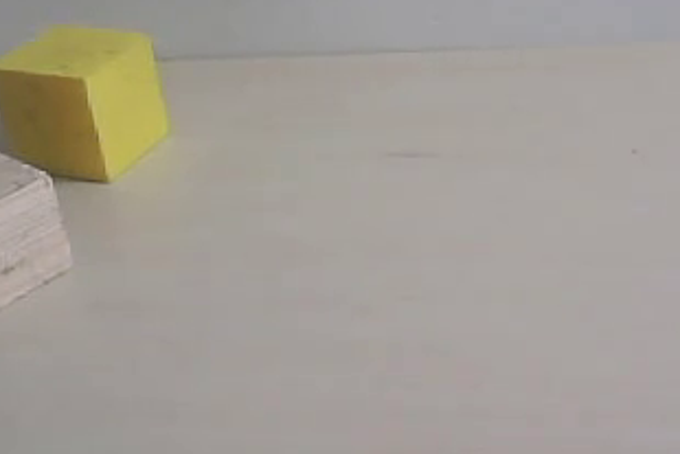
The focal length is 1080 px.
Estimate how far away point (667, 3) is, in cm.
66.5
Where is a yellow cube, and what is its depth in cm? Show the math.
Pixel: (82, 106)
Opposite edges: (2, 121), (159, 87)
Size in the image = √((159 - 2)² + (121 - 87)²) = 161 px
Real size ≈ 8.2 cm
Depth = focal length · real size / size in the image = 1080 · 8.2 / 161 = 55.0 cm
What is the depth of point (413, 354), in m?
0.43
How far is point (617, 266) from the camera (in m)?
0.48
